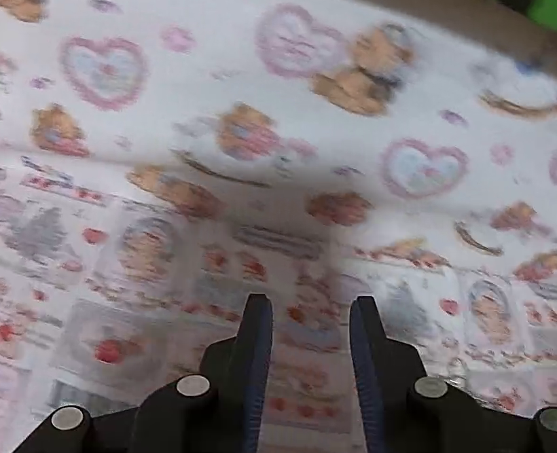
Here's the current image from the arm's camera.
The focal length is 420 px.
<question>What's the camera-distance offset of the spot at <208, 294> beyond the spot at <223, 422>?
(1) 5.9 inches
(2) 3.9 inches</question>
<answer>(2)</answer>
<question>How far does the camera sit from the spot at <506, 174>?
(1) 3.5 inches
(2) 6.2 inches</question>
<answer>(2)</answer>
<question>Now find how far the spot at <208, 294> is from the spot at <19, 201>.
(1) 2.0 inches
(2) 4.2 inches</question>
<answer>(2)</answer>
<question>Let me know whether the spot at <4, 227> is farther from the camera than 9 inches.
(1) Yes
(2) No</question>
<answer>(2)</answer>
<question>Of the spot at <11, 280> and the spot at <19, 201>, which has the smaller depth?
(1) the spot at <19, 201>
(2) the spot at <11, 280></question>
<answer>(2)</answer>
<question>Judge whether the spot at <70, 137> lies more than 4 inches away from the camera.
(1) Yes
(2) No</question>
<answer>(1)</answer>
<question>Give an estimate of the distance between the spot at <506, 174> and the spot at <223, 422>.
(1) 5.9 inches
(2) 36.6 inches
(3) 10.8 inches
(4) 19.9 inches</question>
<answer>(1)</answer>
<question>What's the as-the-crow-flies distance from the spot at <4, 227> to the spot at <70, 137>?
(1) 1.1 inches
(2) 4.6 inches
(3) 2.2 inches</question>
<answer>(3)</answer>
